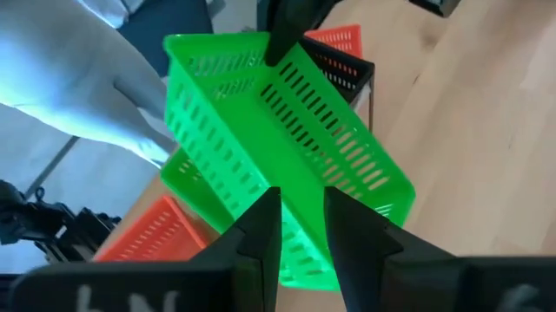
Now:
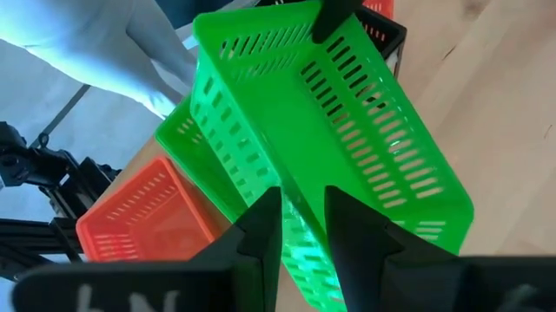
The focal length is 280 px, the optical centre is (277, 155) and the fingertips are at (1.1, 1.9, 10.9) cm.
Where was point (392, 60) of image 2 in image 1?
[365, 91]
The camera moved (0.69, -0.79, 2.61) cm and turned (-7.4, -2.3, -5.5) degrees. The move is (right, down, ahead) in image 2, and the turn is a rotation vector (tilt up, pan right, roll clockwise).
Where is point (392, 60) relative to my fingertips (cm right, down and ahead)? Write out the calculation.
Match in image 1: (365, 91)
Lens distortion: small
With the camera's turn undone = (365, 91) rotated by (7.4, 2.3, 5.5) degrees = (389, 60)
Shift in x = 389 - 392 = -3 px, too small to triangulate
Estimated depth: about 29.2 cm
Right of the camera = (x - centre x) * depth / focal length = (392 - 277) * 29.2 / 280 = 12.0 cm
Down from the camera = (y - centre y) * depth / focal length = (60 - 155) * 29.2 / 280 = -9.9 cm
Offset = (right, down, depth) - fingertips = (12.0, -9.9, 29.2) - (1.1, 1.9, 10.9) = (10.9, -11.8, 18.3) cm
If I closed now, would that point be between the fingertips? no
